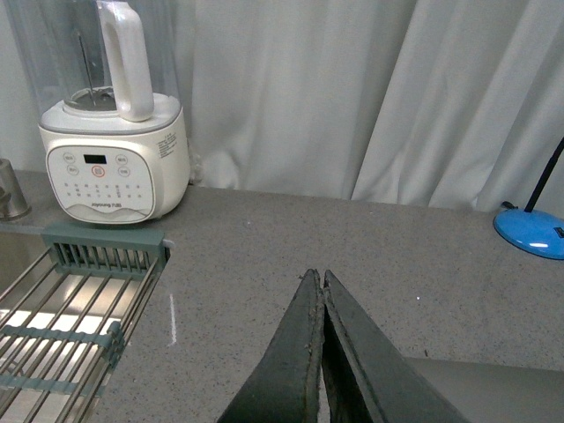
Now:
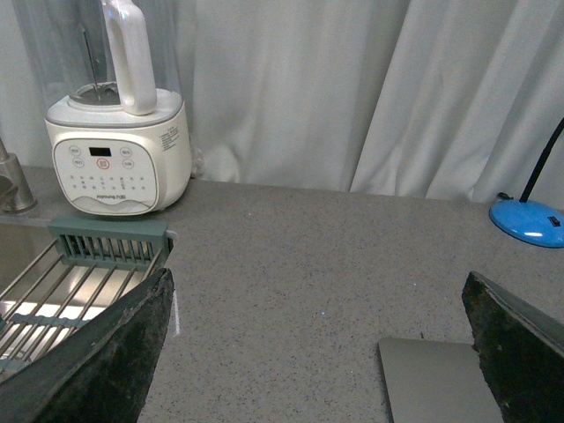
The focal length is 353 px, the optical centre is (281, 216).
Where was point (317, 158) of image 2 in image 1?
[318, 165]
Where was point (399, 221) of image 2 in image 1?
[402, 231]
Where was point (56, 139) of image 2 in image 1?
[50, 146]
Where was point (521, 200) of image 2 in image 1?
[526, 210]
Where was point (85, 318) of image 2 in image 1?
[78, 330]
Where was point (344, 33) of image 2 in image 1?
[347, 39]
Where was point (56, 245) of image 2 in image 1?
[50, 253]
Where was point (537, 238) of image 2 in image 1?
[542, 249]
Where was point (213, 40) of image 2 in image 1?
[213, 44]
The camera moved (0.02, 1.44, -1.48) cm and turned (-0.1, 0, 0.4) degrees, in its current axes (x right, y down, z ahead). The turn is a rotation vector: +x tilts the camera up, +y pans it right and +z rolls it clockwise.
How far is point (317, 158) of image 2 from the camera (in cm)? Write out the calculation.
Same point in image 1: (318, 165)
Lens distortion: small
Without the rotation = (318, 165) rotated by (0.1, 0, -0.4) degrees = (318, 164)
Disparity in y = 164 − 158 = 6 px, too small to triangulate
Depth ≈ 68.2 cm
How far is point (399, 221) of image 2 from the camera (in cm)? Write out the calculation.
Same point in image 1: (402, 231)
Lens distortion: small
Without the rotation = (402, 231) rotated by (0.1, 0, -0.4) degrees = (402, 230)
Disparity in y = 230 − 221 = 9 px, too small to triangulate
Depth ≈ 64.4 cm
